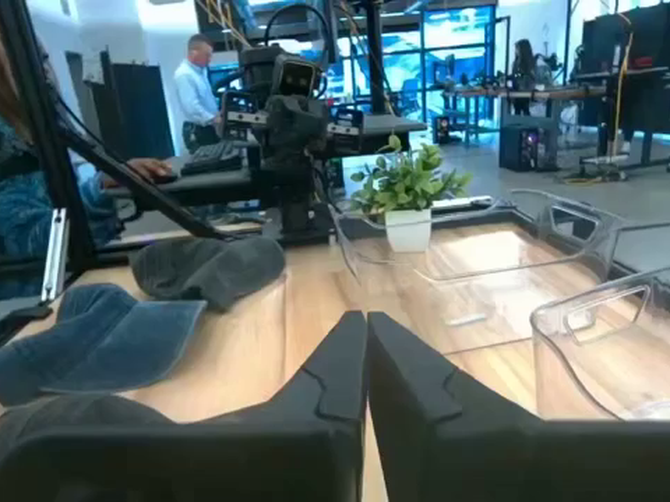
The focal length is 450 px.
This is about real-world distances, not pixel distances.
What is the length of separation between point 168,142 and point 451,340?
3.162 metres

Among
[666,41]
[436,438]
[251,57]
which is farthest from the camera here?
[666,41]

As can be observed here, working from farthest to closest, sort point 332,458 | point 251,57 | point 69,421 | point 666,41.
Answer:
1. point 666,41
2. point 251,57
3. point 69,421
4. point 332,458

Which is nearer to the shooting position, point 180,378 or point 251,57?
point 180,378

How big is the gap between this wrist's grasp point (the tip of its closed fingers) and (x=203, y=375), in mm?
364

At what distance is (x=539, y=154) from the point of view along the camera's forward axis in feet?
13.892

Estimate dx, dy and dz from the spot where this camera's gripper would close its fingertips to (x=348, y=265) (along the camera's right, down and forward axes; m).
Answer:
(0.011, 0.002, 0.544)

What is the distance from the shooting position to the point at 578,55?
4.479 m

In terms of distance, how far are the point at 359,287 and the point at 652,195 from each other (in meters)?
3.771

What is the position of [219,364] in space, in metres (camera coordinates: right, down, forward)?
(-0.115, 0.113, 0.447)

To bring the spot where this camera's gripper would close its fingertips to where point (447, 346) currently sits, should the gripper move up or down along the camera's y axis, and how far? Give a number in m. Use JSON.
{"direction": "down", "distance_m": 0.074}

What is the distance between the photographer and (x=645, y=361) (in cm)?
39.6

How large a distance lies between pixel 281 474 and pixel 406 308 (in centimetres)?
49.5

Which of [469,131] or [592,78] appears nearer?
[592,78]

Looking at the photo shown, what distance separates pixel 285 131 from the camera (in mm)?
551

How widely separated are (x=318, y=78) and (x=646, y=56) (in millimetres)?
4841

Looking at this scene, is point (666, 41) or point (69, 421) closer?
point (69, 421)

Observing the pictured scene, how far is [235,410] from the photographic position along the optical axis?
376 mm

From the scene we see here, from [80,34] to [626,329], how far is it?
4.463 m

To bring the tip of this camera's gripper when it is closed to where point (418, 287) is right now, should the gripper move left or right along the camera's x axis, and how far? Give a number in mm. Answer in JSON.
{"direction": "right", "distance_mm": 95}

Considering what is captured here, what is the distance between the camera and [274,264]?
64.5cm

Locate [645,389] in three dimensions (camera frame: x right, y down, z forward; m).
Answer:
(0.247, 0.111, 0.363)

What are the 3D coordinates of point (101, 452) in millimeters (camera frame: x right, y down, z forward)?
(-18, 16, 34)

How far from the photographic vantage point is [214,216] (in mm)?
954

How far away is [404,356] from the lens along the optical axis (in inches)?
3.19

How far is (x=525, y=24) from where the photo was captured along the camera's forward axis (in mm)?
4707

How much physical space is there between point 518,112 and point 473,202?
4.201m
